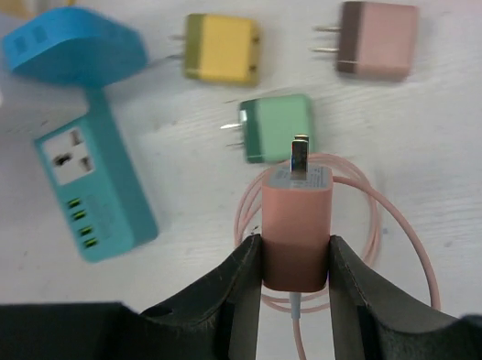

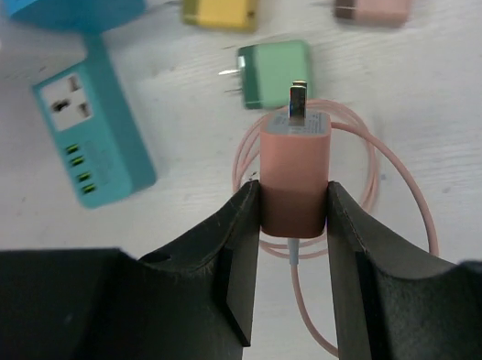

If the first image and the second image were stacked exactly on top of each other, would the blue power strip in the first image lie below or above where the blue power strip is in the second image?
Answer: below
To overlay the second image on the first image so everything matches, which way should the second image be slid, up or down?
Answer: down
